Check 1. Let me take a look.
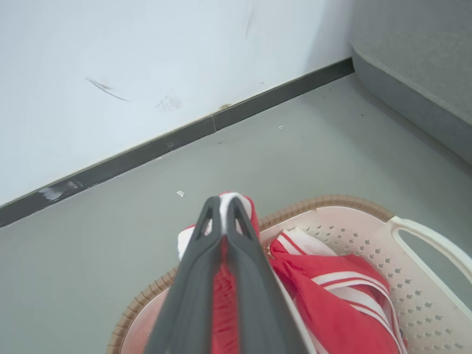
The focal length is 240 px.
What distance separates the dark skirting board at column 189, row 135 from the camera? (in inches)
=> 19.7
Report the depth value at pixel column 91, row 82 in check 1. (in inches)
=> 13.9
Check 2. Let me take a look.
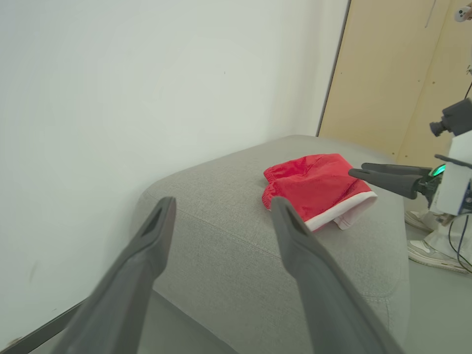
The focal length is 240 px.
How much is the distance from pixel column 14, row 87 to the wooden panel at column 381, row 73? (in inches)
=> 74.1
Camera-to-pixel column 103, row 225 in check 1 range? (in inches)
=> 15.7
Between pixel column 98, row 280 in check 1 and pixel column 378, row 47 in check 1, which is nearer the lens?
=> pixel column 98, row 280 in check 1
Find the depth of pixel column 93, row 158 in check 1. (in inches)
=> 17.8
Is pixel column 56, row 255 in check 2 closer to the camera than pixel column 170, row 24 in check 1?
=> Nope.
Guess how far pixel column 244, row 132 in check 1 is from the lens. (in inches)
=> 20.2
